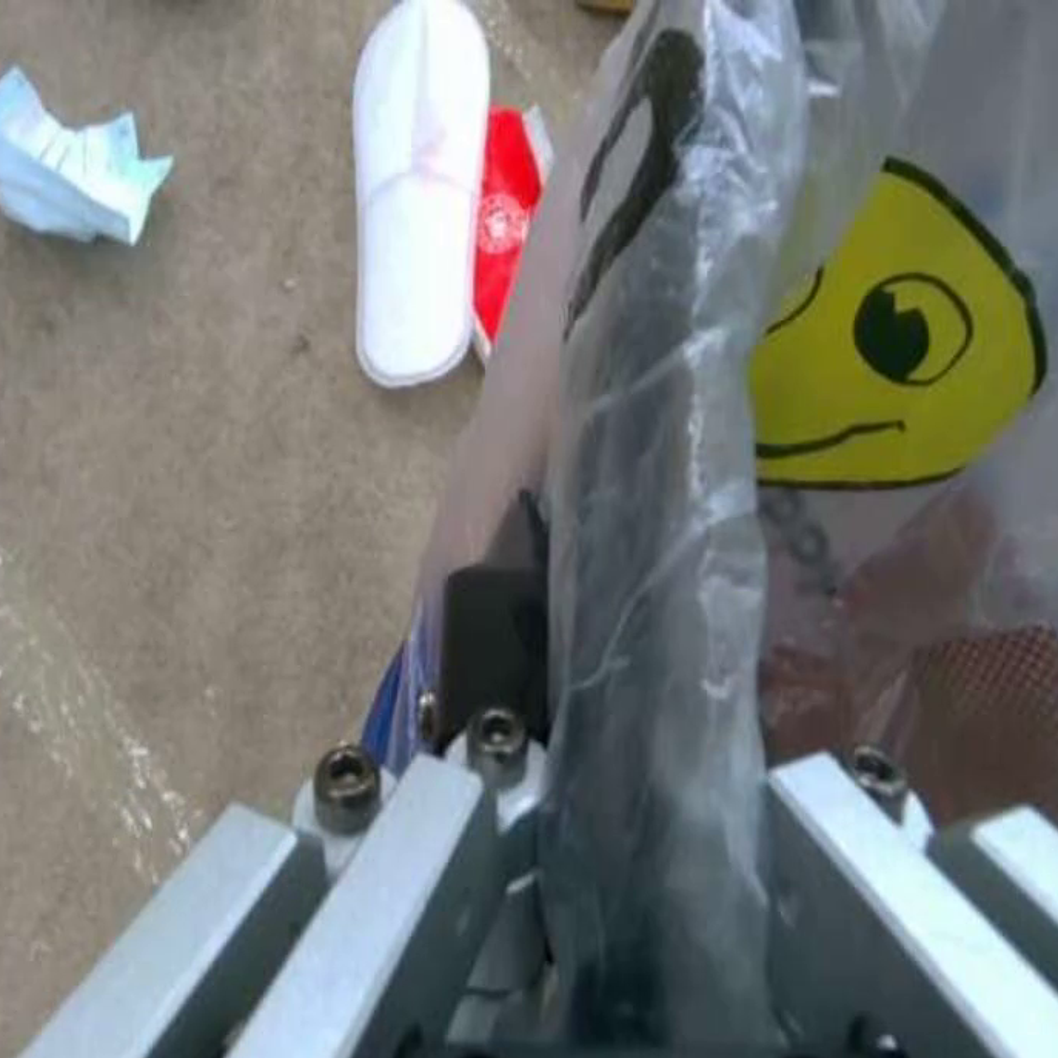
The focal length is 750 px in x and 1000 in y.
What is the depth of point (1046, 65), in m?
0.121
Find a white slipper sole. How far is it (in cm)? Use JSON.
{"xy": [416, 268], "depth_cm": 55.9}
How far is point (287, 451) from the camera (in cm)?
51.4
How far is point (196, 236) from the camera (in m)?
0.542
